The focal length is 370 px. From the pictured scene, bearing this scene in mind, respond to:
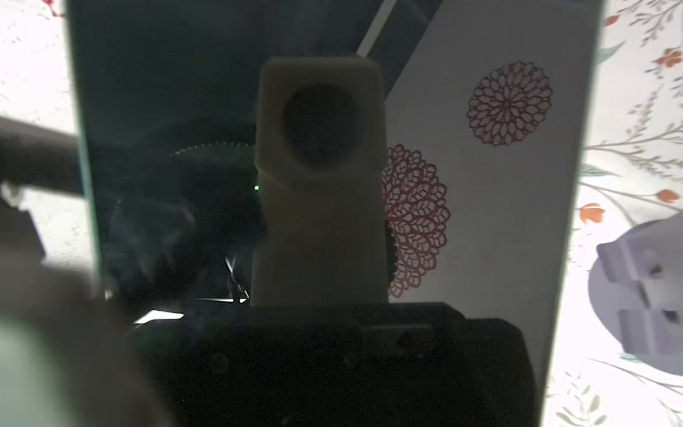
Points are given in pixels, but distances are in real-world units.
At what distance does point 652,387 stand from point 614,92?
0.185m

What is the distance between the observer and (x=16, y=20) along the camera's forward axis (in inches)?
14.72

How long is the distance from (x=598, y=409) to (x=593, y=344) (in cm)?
3.6

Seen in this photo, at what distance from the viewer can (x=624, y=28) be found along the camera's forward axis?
0.278 meters

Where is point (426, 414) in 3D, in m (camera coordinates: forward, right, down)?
(0.066, 0.015, 0.034)

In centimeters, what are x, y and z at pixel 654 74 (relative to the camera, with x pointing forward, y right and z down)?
(26.2, 21.6, -9.0)

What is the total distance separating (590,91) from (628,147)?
0.050 m

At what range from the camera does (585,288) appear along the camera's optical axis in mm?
250

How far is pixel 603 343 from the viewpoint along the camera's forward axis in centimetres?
23.8

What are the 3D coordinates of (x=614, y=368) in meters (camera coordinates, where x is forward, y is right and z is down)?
(0.233, 0.169, 0.090)

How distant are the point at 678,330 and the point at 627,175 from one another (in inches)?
4.43

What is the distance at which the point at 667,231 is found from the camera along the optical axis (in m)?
0.172

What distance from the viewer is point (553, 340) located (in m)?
0.251

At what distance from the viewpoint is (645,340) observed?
19.6 cm

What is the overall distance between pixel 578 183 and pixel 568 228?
32 millimetres

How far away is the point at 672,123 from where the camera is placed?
250mm

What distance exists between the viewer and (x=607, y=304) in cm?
24.2
